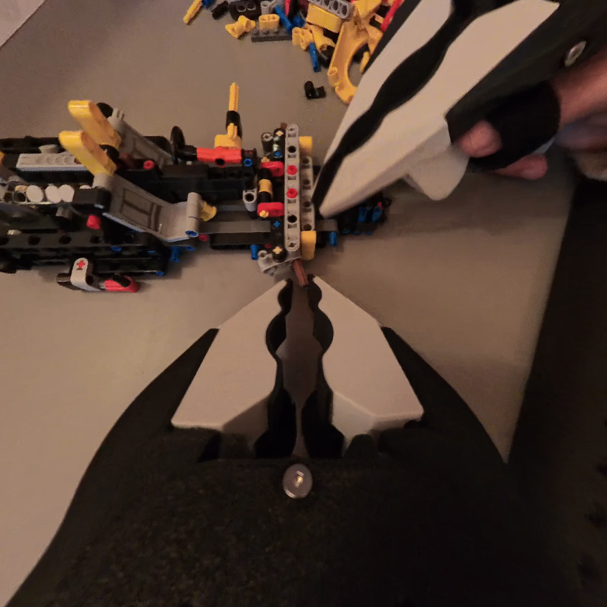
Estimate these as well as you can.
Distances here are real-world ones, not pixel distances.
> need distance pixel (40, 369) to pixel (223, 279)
~0.114 meters.
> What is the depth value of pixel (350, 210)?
~0.149 meters.
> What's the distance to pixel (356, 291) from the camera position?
~0.158 meters.
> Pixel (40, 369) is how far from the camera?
~0.146 meters.
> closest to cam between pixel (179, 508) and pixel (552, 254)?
Pixel (179, 508).
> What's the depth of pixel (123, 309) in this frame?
~0.154 meters.
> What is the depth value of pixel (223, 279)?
~0.159 meters.
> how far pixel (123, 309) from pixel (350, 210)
~0.149 meters.
